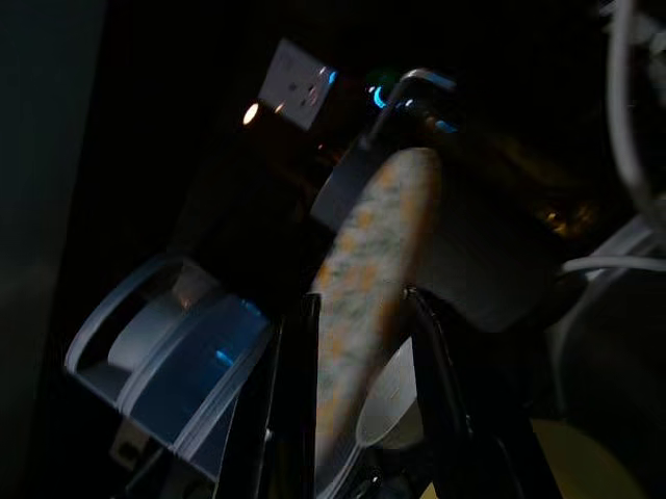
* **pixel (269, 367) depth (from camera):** 7.9 cm
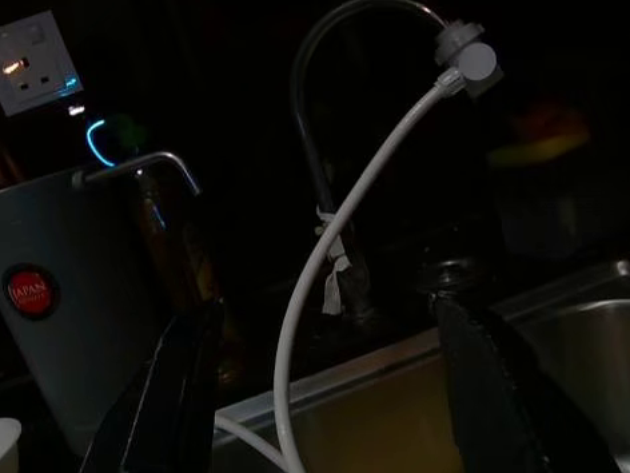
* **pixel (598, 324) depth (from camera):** 52.5 cm
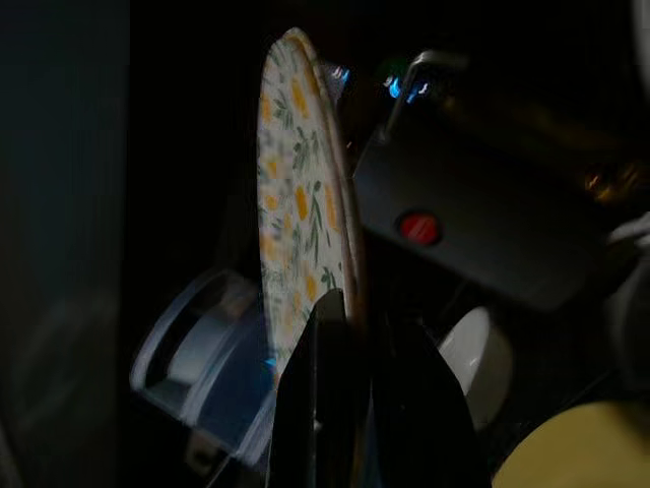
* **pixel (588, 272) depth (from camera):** 38.9 cm
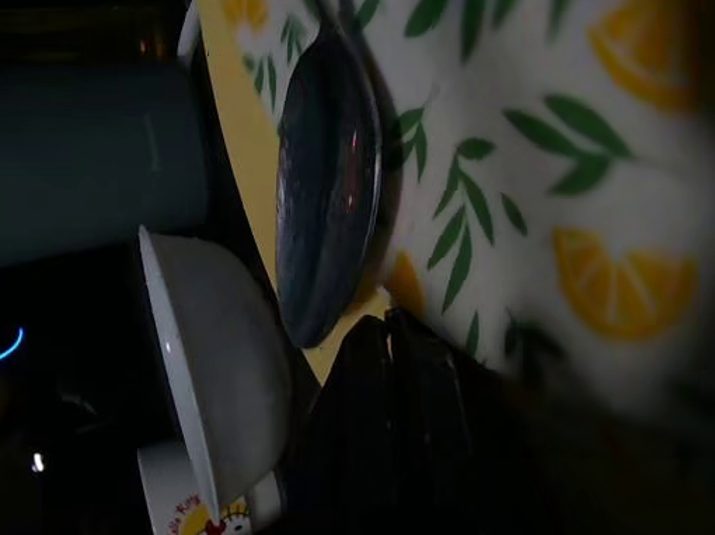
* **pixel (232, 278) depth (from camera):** 26.8 cm
